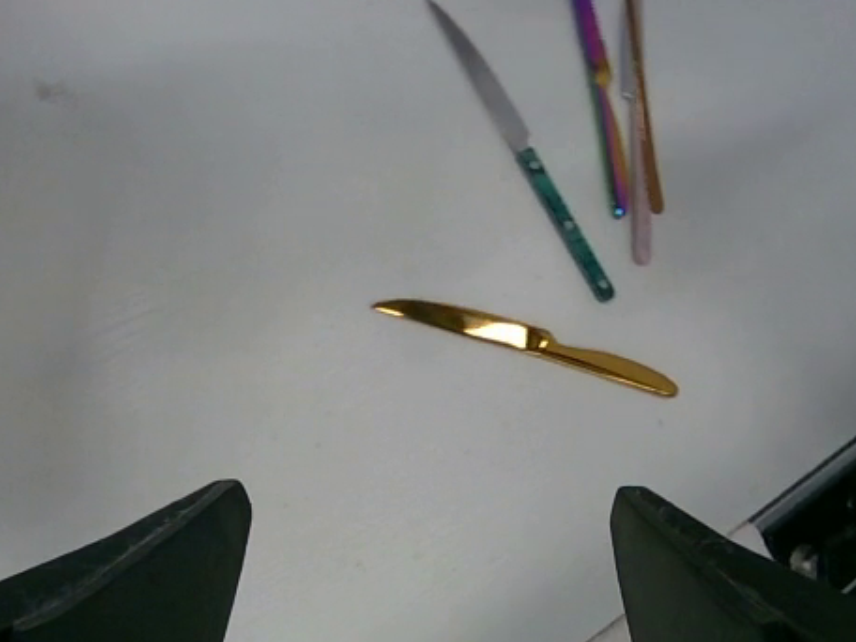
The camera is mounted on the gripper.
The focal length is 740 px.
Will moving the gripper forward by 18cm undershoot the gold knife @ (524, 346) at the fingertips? yes
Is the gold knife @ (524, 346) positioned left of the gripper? no
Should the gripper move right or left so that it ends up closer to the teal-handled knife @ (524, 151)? right
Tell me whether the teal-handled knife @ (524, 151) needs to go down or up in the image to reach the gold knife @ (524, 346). down
